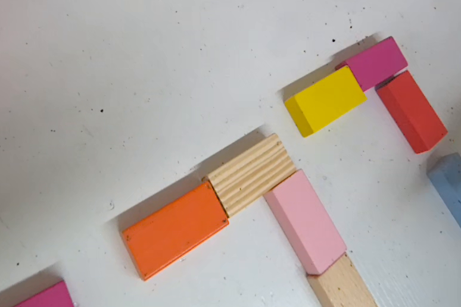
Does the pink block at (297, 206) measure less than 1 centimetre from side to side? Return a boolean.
false

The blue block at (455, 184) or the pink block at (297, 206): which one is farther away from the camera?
blue block

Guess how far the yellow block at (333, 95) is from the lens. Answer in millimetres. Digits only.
303

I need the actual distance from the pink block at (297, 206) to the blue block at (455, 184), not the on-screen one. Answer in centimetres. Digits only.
15.0

